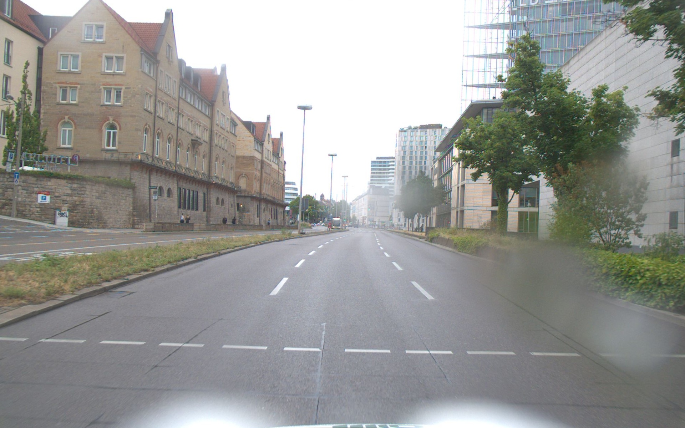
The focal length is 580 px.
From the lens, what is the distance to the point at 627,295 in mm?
10285

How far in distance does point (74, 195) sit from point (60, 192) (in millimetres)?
994

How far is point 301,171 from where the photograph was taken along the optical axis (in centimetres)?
5559

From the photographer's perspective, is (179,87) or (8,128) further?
(179,87)

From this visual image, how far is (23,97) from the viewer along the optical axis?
52.9 meters

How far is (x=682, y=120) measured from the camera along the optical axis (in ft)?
43.2

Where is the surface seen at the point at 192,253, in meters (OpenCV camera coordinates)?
(-5.16, 1.34, 19.05)

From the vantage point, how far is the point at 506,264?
59.8 feet

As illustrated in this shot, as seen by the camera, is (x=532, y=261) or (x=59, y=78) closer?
(x=532, y=261)

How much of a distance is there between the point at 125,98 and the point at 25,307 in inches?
1984

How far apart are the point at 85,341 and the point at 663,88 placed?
1394 centimetres

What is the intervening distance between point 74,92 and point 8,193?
55.5 ft

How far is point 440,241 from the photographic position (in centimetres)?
3477

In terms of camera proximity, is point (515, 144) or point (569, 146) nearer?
point (569, 146)

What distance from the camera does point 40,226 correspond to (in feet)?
130

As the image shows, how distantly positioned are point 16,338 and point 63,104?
5369cm

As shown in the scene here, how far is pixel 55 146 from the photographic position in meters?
54.7

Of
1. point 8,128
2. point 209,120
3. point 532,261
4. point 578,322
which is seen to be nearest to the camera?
point 578,322

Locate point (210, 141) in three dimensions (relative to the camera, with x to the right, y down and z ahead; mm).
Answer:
(-18511, -8821, 77541)

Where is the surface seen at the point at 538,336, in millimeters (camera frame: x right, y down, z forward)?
(2473, 1563, 7501)

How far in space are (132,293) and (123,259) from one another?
548 cm

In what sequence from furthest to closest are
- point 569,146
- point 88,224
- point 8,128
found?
point 8,128 → point 88,224 → point 569,146

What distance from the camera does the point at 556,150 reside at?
2351 cm
